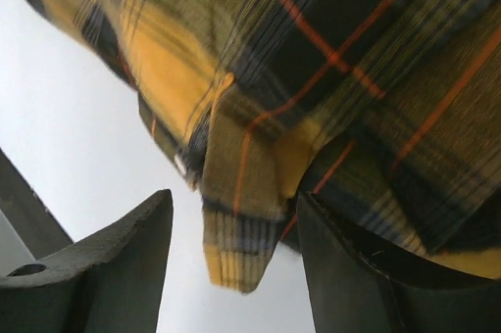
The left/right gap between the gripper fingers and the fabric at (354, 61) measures four centimetres right.
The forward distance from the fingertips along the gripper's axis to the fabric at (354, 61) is one centimetre.
